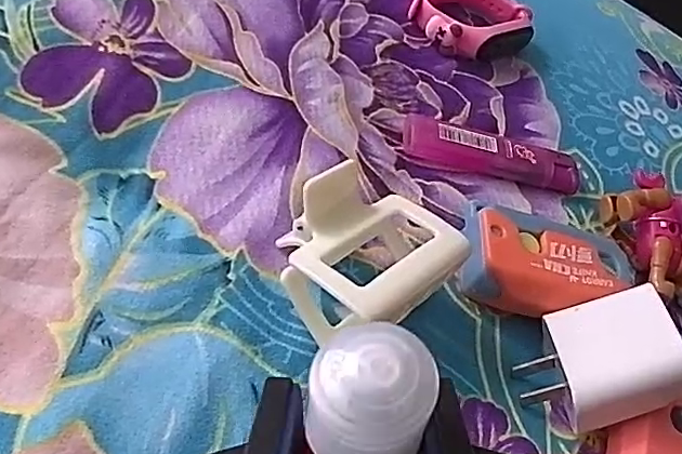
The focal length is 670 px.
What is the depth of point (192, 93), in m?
0.248
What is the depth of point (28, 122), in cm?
21.1
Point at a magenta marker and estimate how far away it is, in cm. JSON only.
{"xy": [443, 146], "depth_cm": 26.6}
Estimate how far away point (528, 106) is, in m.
0.315
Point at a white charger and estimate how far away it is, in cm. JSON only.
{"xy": [623, 360], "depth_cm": 20.1}
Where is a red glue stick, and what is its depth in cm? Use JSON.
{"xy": [370, 379], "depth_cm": 9.1}
